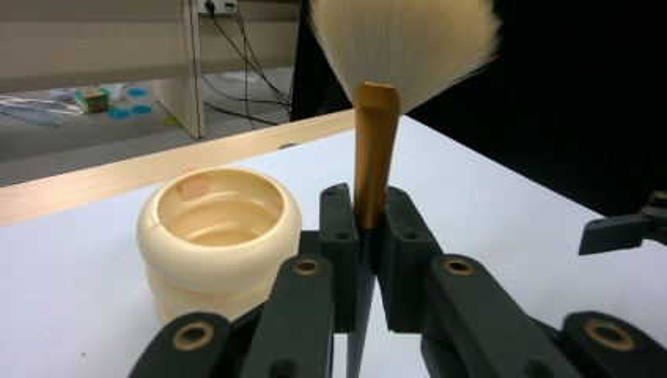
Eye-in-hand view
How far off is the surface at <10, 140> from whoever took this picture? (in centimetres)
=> 153.4 cm
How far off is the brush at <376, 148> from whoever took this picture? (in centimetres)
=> 8.7 cm
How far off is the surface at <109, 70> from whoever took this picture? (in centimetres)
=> 135.9 cm
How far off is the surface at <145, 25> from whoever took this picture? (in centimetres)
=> 133.9 cm
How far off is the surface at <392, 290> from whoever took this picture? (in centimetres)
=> 8.3 cm
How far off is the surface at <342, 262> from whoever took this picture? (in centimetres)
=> 8.0 cm
